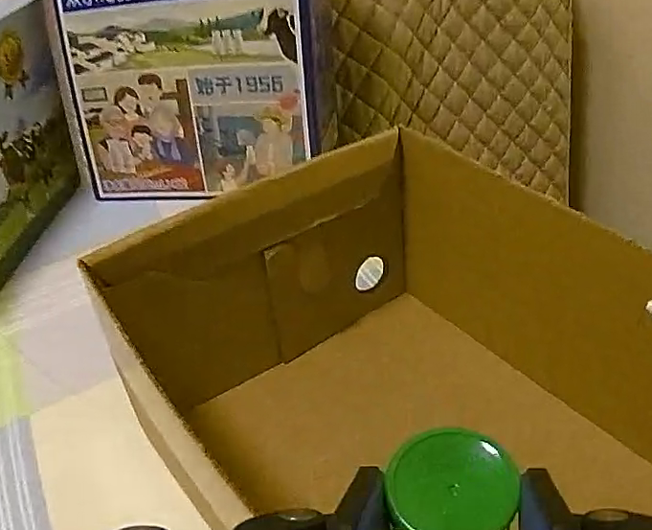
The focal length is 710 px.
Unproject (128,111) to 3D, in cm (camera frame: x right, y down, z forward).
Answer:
(-17.7, -13.4, 60.7)

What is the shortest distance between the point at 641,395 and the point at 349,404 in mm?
172

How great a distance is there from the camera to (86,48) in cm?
57.7

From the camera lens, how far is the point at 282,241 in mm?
416

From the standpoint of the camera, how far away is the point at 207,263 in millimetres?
392

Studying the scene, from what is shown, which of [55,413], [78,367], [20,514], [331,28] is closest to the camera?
[20,514]

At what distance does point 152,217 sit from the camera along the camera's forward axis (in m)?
0.63

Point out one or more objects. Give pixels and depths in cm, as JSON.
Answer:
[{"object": "blue milk carton box", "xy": [189, 36], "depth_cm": 55.8}, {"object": "open cardboard box", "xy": [476, 238], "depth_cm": 41.6}, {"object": "green lid", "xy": [449, 492], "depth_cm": 14.2}]

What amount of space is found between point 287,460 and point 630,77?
0.71 m

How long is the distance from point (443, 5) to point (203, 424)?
20.61 inches

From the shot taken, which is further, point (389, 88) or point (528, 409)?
point (389, 88)

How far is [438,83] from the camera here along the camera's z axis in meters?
0.77

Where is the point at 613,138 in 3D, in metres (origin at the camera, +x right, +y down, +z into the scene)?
(0.386, -0.178, 0.913)

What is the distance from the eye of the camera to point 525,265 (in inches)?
15.31

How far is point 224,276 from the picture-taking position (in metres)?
0.40

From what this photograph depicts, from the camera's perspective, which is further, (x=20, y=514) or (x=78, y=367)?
(x=78, y=367)

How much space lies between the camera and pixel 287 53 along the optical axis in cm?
55.3

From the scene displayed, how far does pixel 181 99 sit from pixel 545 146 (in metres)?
0.48
